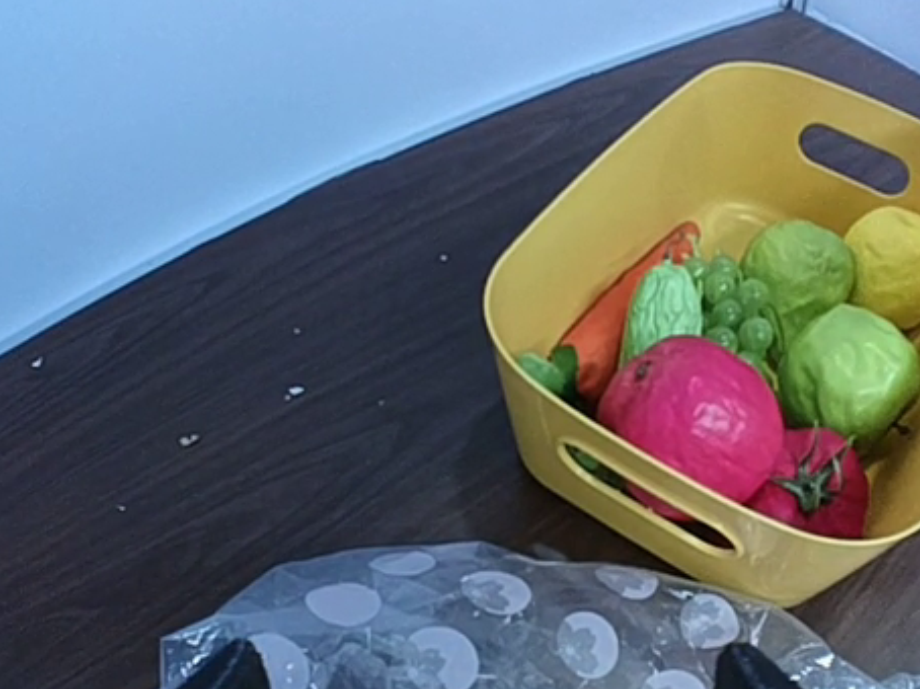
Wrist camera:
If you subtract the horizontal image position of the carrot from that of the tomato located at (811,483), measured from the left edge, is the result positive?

yes

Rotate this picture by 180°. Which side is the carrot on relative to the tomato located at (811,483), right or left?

right

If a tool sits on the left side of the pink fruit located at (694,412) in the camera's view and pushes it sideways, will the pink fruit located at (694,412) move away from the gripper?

yes

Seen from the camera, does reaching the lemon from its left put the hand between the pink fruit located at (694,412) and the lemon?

yes

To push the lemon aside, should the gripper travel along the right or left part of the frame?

right

